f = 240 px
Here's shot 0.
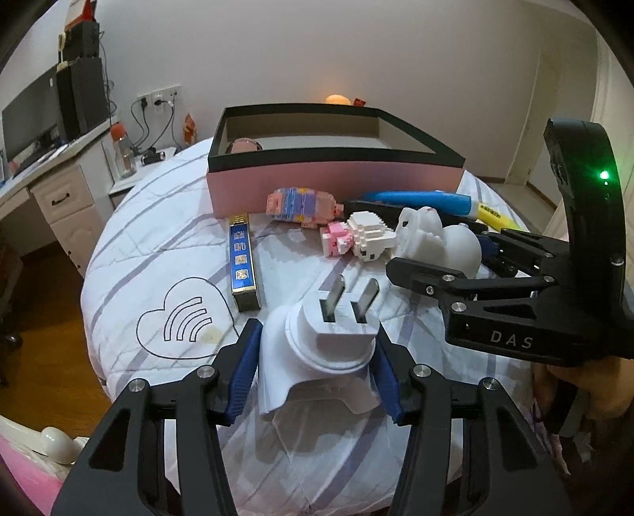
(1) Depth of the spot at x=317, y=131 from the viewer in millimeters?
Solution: 384 millimetres
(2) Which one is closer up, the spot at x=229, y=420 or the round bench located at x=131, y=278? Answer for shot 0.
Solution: the spot at x=229, y=420
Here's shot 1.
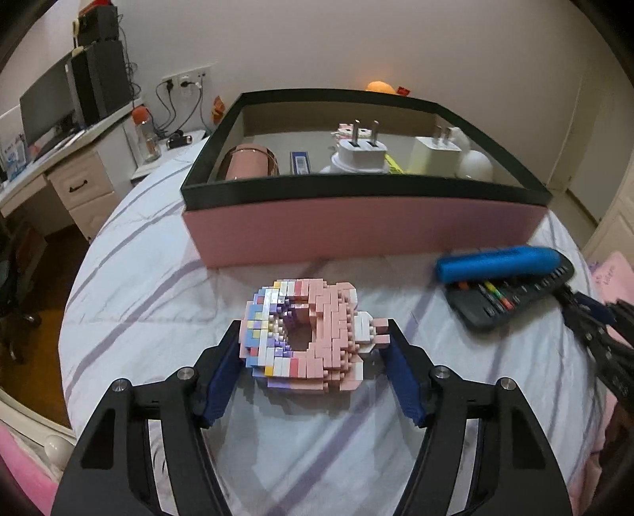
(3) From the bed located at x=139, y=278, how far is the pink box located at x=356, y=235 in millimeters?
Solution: 144 millimetres
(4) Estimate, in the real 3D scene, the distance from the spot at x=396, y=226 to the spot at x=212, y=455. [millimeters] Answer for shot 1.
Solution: 153 millimetres
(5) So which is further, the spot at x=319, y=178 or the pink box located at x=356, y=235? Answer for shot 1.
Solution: the pink box located at x=356, y=235
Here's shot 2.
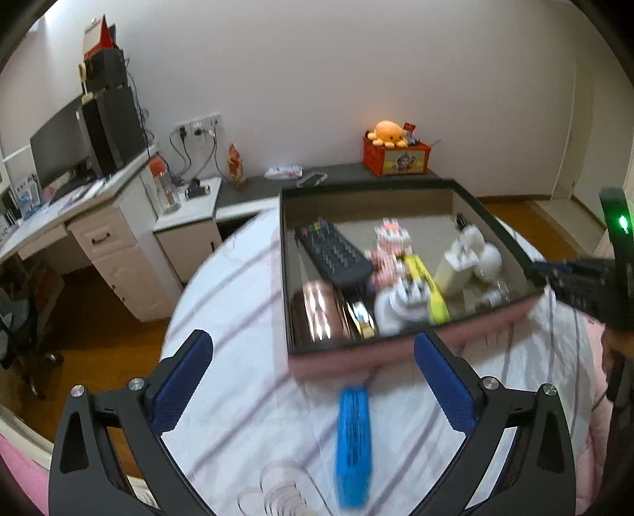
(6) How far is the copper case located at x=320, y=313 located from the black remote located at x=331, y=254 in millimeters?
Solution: 81 millimetres
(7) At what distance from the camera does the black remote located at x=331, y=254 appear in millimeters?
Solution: 255 millimetres
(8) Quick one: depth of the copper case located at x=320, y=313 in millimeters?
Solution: 192 millimetres
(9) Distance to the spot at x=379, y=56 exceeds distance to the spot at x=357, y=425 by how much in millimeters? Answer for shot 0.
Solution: 960 millimetres
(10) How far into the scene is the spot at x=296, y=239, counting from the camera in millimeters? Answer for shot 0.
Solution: 192 millimetres
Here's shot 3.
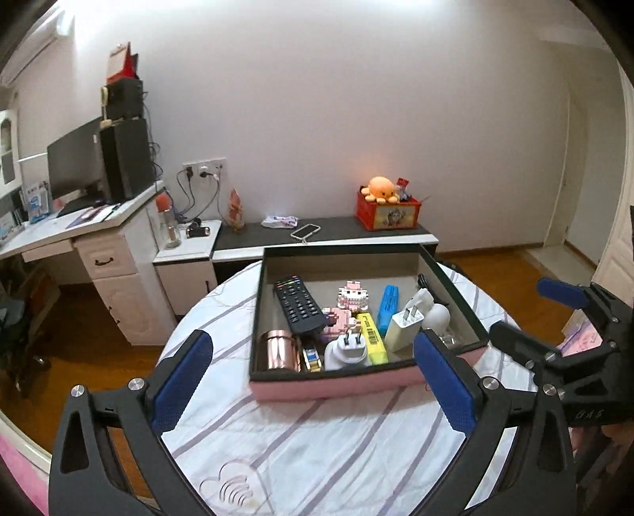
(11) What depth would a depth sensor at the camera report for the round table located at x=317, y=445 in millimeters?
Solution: 190 millimetres
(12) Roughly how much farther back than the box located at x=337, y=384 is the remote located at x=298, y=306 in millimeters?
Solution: 92 millimetres
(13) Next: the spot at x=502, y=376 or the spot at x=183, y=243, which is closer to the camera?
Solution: the spot at x=502, y=376
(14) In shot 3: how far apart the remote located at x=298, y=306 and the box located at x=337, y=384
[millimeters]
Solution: 120 millimetres
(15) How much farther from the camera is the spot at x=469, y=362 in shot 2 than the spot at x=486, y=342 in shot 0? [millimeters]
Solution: 102 millimetres
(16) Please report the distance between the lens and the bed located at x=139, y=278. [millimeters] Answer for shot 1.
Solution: 134 millimetres
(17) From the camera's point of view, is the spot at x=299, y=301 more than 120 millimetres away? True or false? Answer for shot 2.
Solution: true
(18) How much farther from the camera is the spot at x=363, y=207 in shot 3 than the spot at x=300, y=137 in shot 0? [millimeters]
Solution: 963 millimetres
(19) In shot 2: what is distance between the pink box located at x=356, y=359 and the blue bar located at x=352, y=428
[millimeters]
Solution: 56 millimetres
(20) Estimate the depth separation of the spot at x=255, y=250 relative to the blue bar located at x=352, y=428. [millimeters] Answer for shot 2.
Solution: 168 millimetres
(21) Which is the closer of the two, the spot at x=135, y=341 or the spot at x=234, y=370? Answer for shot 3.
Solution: the spot at x=234, y=370
